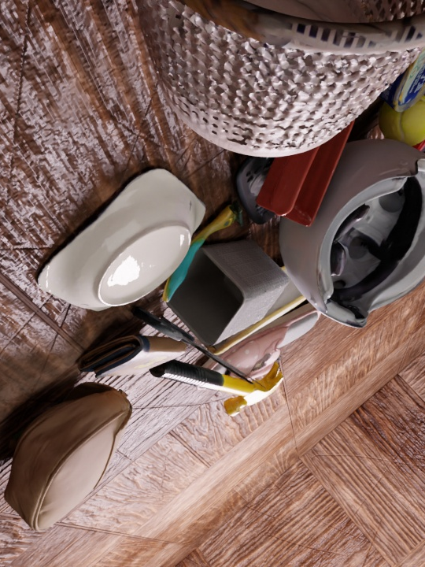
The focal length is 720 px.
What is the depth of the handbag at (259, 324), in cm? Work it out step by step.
Opposite edges: (212, 352), (304, 297)
Actual size across the line of sight ≈ 15.5 cm
Size in the image = sqrt((304 - 212)^2 + (352 - 297)^2) = 107 px
Distance = focal length * actual size / size in the image = 720 * 15.5 / 107 = 104.3 cm
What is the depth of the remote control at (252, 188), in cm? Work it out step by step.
Opposite edges: (253, 157), (257, 224)
Actual size across the line of sight ≈ 7.2 cm
Size in the image = sqrt((257 - 253)^2 + (224 - 157)^2) = 67 px
Distance = focal length * actual size / size in the image = 720 * 7.2 / 67 = 77.4 cm
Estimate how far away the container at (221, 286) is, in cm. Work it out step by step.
Opposite edges: (187, 327), (263, 250)
Actual size across the line of sight ≈ 12.9 cm
Size in the image = sqrt((263 - 187)^2 + (327 - 250)^2) = 108 px
Distance = focal length * actual size / size in the image = 720 * 12.9 / 108 = 86.0 cm
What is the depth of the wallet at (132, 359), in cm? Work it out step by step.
Opposite edges: (77, 360), (186, 351)
Actual size across the line of sight ≈ 13.0 cm
Size in the image = sqrt((186 - 77)^2 + (360 - 351)^2) = 109 px
Distance = focal length * actual size / size in the image = 720 * 13.0 / 109 = 85.9 cm
